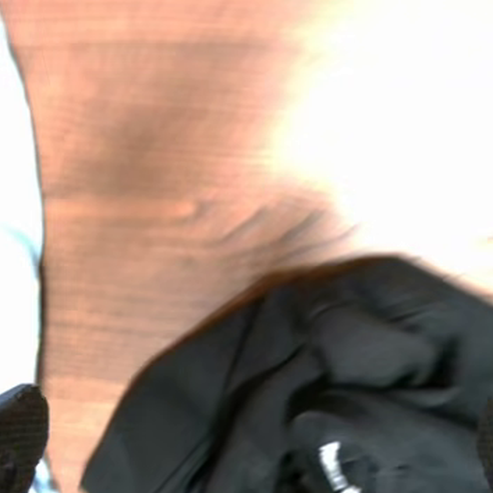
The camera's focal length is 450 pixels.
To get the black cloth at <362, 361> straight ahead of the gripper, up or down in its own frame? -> down
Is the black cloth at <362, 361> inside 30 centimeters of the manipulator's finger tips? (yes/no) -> yes
